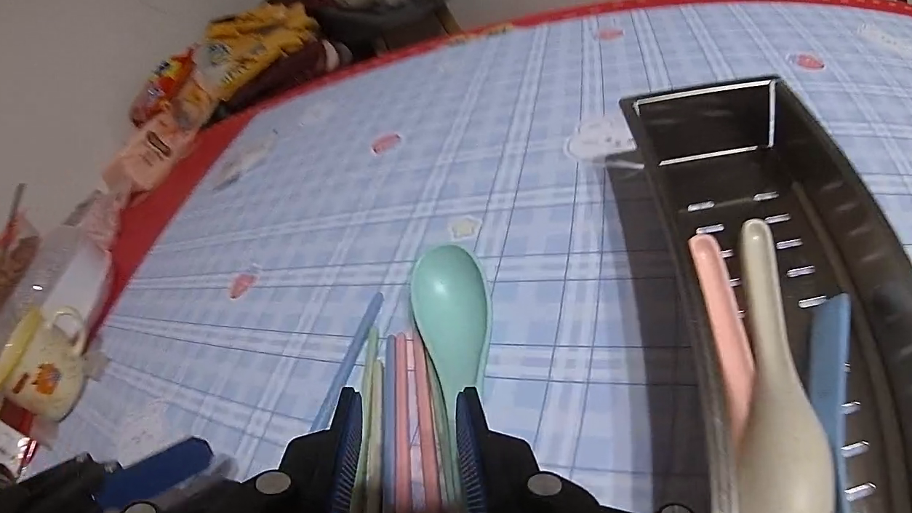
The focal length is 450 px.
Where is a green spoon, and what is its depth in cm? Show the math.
Position in the image: (452, 302)
Edge pixels: (420, 337), (491, 316)
Size in the image = √((491 - 420)² + (337 - 316)²) = 74 px
Physical size ≈ 3.3 cm
Depth = focal length × physical size / size in the image = 450 × 3.3 / 74 = 20.1 cm
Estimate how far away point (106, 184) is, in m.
0.704
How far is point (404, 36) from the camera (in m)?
0.980
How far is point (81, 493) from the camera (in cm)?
14.3
